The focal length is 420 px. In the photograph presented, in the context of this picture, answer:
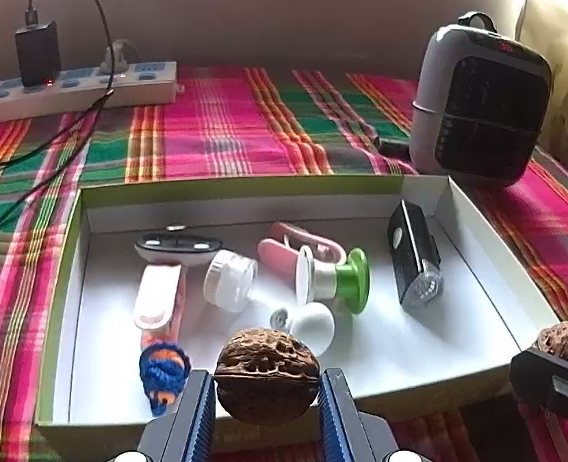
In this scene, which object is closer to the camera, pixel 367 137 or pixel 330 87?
pixel 367 137

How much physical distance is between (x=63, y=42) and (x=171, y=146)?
31.0 centimetres

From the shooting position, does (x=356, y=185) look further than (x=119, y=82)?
No

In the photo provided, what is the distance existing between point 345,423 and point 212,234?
0.179 metres

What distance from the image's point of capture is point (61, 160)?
1.015 feet

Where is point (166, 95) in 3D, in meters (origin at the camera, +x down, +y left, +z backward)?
(-0.140, 0.117, -0.404)

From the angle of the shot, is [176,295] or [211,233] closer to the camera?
[176,295]

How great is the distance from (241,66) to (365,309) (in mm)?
423

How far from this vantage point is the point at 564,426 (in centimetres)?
17.2

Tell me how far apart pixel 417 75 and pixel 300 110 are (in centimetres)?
31.7

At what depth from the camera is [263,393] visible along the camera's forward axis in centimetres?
10.8

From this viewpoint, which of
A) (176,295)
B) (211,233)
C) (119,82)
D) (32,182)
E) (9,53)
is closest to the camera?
(176,295)

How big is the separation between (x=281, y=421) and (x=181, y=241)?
131 millimetres

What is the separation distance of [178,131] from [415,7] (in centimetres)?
45.2

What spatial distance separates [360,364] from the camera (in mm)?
192

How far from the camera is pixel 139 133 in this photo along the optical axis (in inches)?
13.70

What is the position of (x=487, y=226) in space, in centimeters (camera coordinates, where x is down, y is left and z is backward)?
(-0.5, -12.6, -24.0)

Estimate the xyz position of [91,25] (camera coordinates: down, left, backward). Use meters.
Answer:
(-0.280, 0.250, -0.474)

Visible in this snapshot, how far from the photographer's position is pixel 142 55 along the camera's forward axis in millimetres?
519

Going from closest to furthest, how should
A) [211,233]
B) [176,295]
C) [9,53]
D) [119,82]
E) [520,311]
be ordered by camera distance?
[176,295], [520,311], [211,233], [119,82], [9,53]

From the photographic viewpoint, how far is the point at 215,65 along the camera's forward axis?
53.3cm

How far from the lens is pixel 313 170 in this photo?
331 millimetres

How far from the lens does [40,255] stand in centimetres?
22.3
